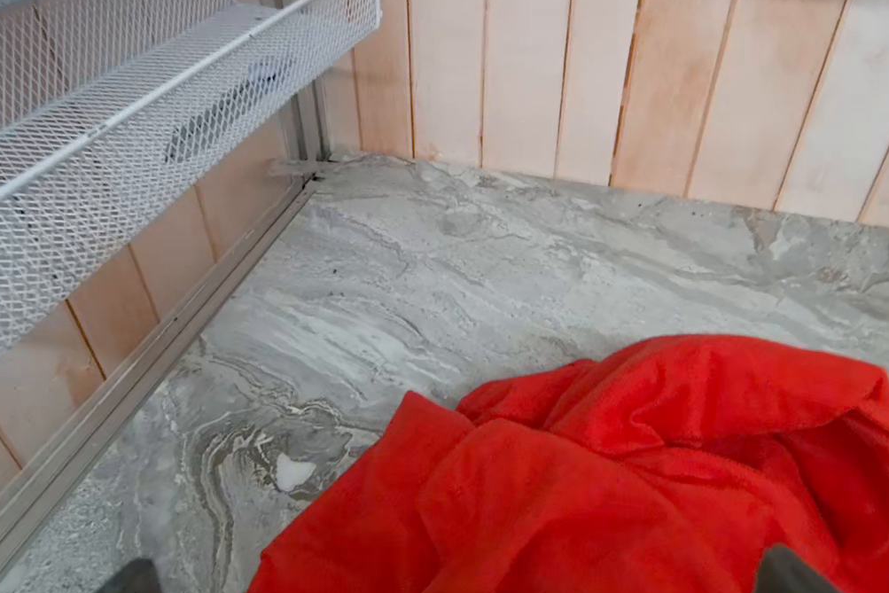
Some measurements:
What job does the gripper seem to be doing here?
Possibly picking up or folding cloth
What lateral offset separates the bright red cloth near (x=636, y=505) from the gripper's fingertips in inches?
It comes to 2.3 inches right.
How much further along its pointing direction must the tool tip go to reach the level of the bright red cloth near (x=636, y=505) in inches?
I'd say 2.9 inches.
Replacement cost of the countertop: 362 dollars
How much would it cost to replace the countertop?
362 dollars
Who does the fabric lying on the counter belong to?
The photo can't tell me who owns it.
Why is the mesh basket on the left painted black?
It isn't black; the mesh basket is white.
